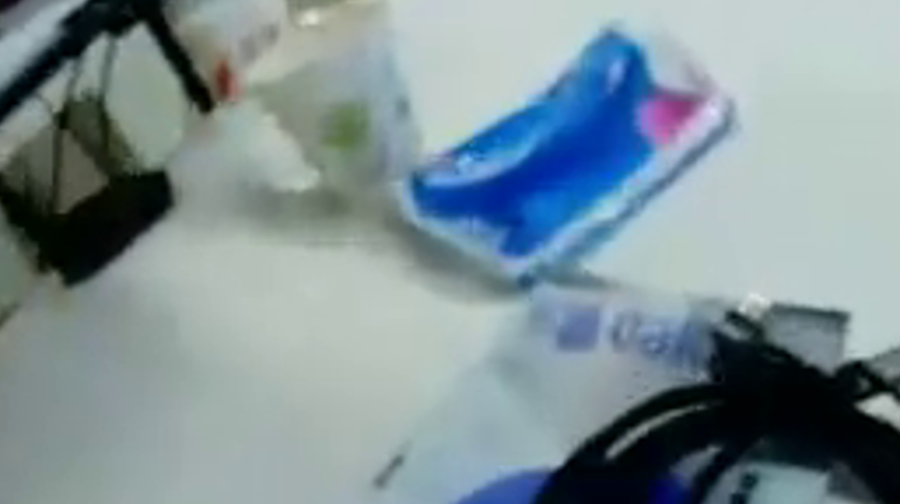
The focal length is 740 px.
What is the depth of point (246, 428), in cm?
27.0
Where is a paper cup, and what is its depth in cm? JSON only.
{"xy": [327, 82], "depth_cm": 30.3}
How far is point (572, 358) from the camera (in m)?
0.21
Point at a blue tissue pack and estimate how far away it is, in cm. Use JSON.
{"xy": [537, 187], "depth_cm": 28.9}
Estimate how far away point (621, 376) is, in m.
0.20
